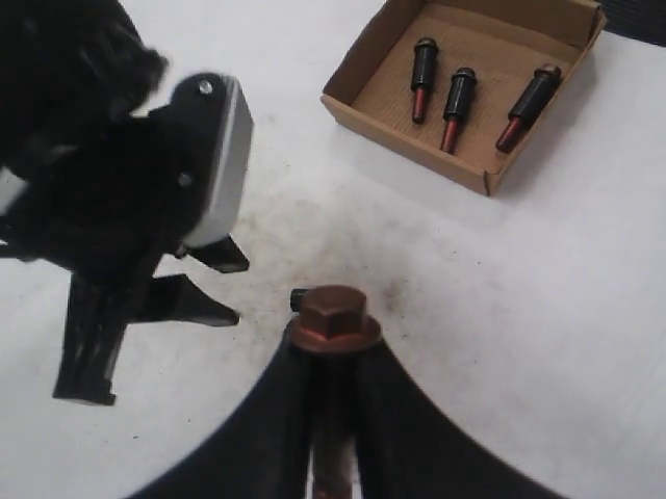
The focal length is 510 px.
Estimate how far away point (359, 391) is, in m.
0.098
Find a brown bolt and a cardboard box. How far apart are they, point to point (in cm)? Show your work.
Brown bolt: pixel (334, 322), depth ≈ 10.1 cm
Cardboard box: pixel (505, 38), depth ≈ 42.5 cm
Gap in the image plane ≈ 22.4 cm
Depth gap = 42.5 − 10.1 = 32.4 cm
Straight-line distance = √(gap in the image plane² + depth gap²) = √(22.4² + 32.4²) = 39.4 cm
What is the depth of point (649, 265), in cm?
33.2
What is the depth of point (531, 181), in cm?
37.6
